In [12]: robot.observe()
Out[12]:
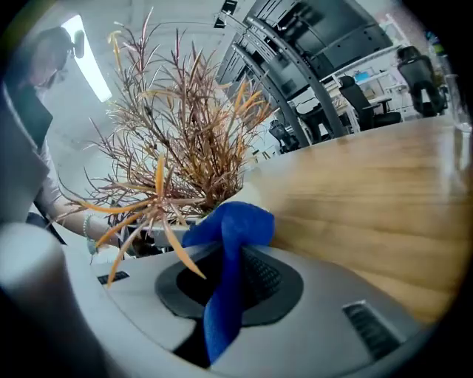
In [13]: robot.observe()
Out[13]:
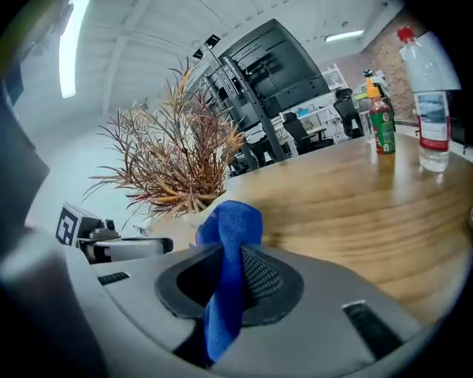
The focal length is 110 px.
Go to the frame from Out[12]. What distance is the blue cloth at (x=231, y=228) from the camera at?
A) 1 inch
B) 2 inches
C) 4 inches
C) 4 inches
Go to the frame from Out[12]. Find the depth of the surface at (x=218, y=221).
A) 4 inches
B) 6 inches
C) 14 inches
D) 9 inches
A) 4 inches
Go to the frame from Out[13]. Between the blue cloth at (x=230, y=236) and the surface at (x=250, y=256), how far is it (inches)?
1 inch.
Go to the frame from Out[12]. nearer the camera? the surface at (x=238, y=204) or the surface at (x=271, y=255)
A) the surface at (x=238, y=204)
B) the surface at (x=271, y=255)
B) the surface at (x=271, y=255)
